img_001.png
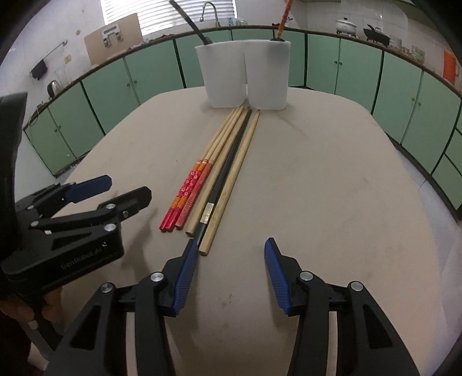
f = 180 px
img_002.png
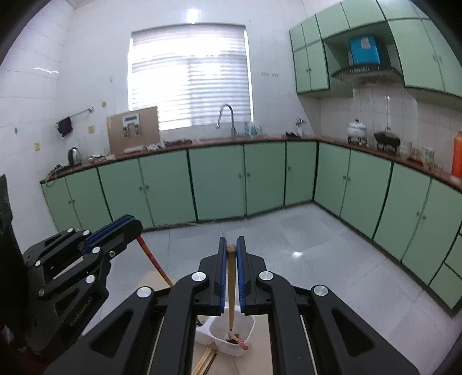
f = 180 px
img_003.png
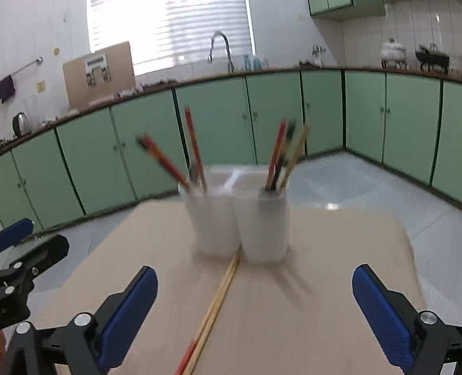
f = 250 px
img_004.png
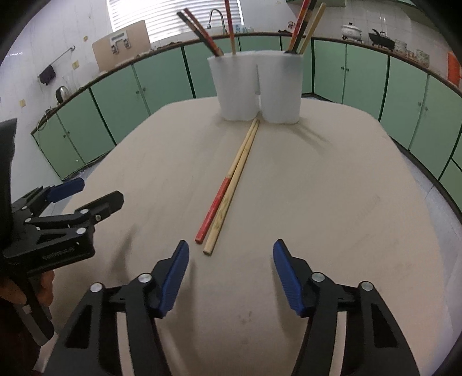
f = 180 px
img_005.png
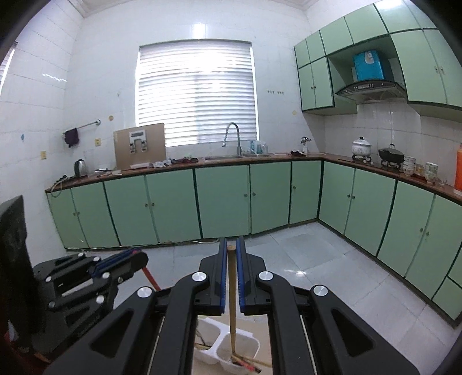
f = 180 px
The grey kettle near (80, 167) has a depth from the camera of 143.9 cm.
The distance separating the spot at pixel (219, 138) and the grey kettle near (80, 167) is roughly 168.6 cm.
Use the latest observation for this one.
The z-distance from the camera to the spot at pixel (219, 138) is 198.3 cm.
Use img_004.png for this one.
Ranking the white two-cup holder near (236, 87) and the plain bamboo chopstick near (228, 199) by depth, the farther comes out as the white two-cup holder.
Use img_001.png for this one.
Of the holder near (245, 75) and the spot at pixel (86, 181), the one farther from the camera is the holder near (245, 75).
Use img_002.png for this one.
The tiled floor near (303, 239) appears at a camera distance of 140.1 cm.
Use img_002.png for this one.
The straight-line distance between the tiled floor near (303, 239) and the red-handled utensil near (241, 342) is 136.8 cm.
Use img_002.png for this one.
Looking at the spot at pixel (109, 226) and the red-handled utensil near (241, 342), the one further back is the red-handled utensil near (241, 342).
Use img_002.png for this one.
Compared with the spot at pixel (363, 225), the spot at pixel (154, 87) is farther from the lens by 32.1 cm.
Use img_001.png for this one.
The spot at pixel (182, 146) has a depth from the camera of 22.3 cm.
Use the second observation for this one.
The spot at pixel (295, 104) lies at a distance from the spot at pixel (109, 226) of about 250.9 cm.
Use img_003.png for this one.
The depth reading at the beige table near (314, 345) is 21.4 cm.
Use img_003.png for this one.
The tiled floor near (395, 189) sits 135.5 cm from the camera.
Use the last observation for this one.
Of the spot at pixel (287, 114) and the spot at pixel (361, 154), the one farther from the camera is the spot at pixel (287, 114).
